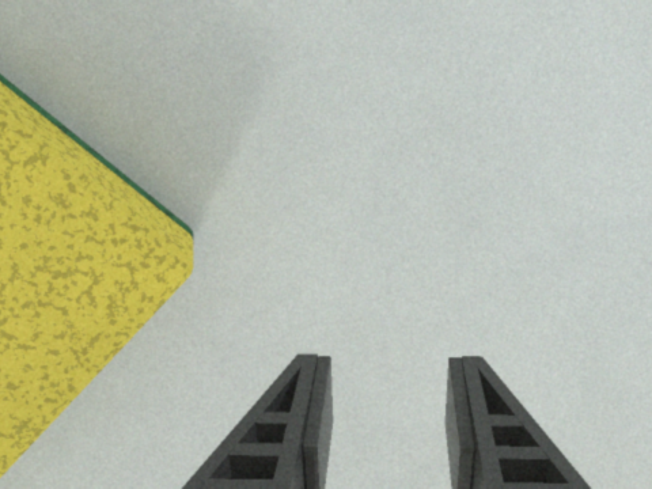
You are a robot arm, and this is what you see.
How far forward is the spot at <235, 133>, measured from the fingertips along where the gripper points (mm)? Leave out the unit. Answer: 72
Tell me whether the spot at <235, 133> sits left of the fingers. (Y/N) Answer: Y.
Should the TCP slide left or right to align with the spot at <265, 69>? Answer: left
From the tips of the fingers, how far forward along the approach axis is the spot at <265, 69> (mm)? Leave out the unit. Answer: 77
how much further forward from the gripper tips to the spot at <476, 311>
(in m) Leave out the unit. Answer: 0.08
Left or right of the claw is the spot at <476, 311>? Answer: right
